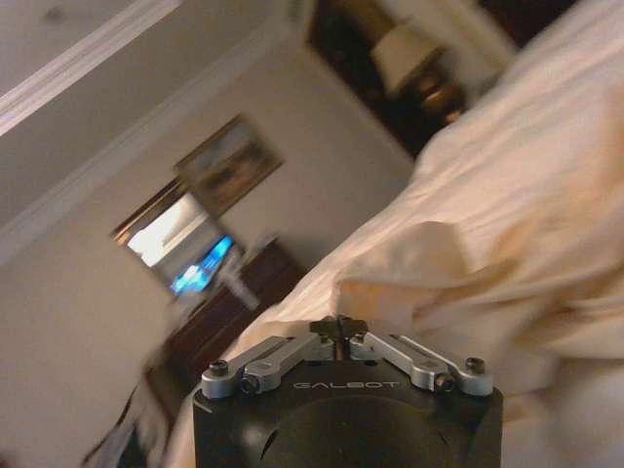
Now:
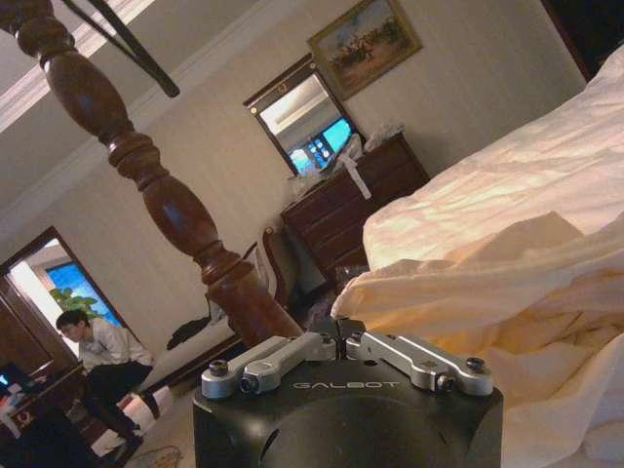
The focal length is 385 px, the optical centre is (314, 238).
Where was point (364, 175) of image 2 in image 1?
[248, 283]
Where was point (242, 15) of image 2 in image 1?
[102, 149]
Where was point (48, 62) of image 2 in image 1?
out of view
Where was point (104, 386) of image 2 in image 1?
out of view
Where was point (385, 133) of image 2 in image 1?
[262, 241]
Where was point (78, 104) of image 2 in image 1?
out of view
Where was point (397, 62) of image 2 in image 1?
[263, 177]
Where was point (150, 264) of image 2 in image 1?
[0, 442]
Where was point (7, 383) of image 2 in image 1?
out of view
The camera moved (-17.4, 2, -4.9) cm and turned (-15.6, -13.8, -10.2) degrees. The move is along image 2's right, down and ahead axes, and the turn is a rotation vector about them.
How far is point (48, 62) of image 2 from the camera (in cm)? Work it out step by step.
Same point in image 1: out of view, so can't triangulate
Depth ≈ 57.1 cm
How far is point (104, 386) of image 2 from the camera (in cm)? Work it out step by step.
Same point in image 1: out of view, so can't triangulate
Depth ≈ 307.5 cm
